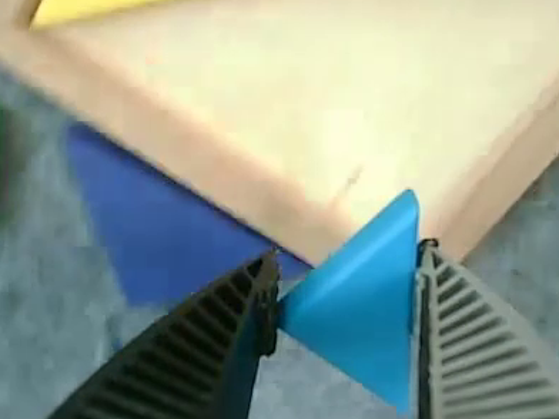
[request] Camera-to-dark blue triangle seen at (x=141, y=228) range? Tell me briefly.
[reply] Estimated at 159 mm.
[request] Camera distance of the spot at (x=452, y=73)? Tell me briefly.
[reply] 138 mm from the camera.
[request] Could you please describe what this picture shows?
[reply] A gripper holds a light blue piece beside a pale wooden tray, with a dark blue piece lying on the grey surface next to it and a yellow piece partly visible at the top.
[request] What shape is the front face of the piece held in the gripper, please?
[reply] A triangle.
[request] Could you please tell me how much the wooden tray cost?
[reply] I can't tell from the photo.
